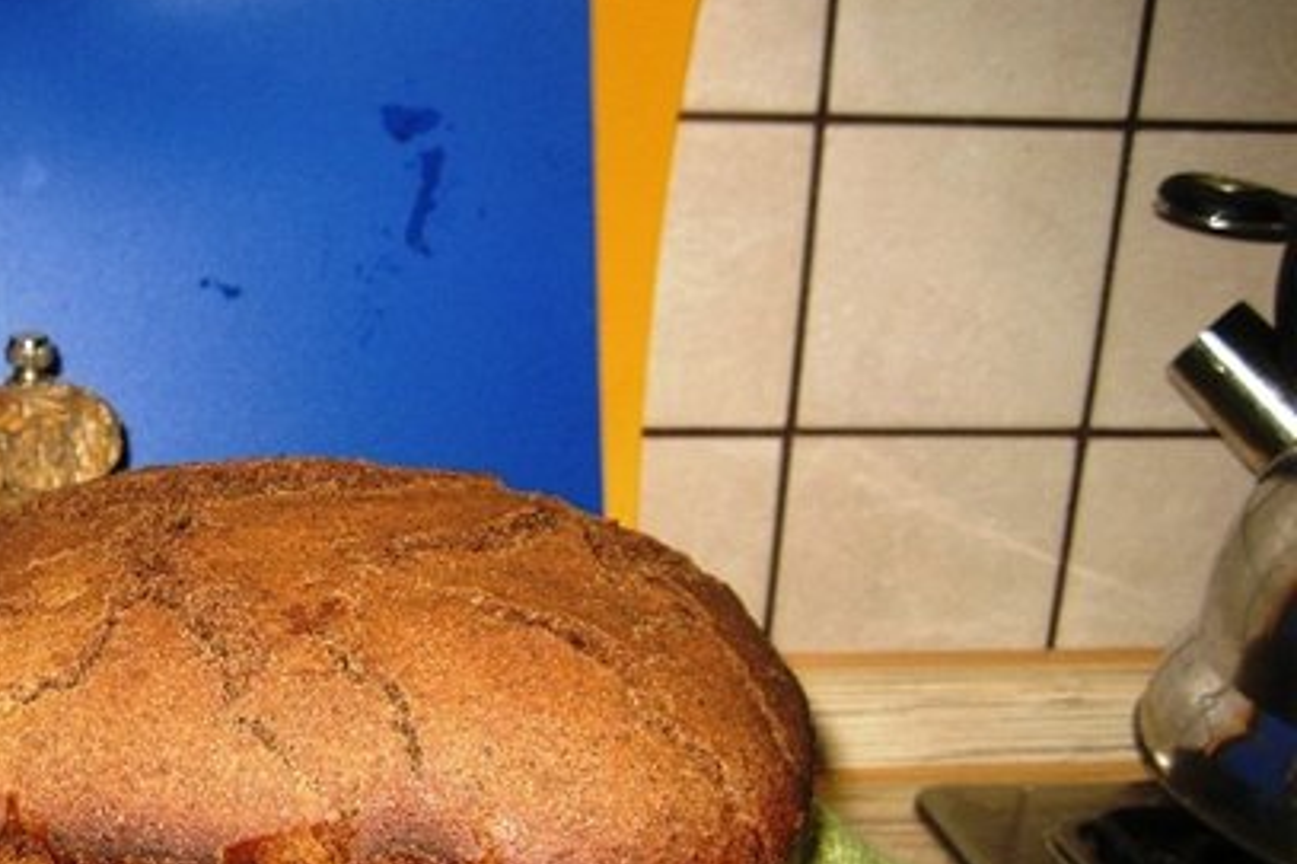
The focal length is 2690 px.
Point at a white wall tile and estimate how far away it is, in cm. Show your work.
Location: (957, 275)
Endpoints: (823, 425), (1078, 132)
Span in pixels = sqrt((1078 - 823)^2 + (425 - 132)^2) = 388 px
Physical span: about 12.7 cm
Depth = focal length * physical span / span in pixels = 2690 * 12.7 / 388 = 88.0 cm
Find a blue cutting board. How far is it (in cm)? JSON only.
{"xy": [68, 202], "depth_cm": 84.1}
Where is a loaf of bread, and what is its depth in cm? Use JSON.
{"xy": [317, 805], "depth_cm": 59.9}
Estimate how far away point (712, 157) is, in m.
0.858
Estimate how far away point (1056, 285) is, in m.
0.880
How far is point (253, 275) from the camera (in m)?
0.849
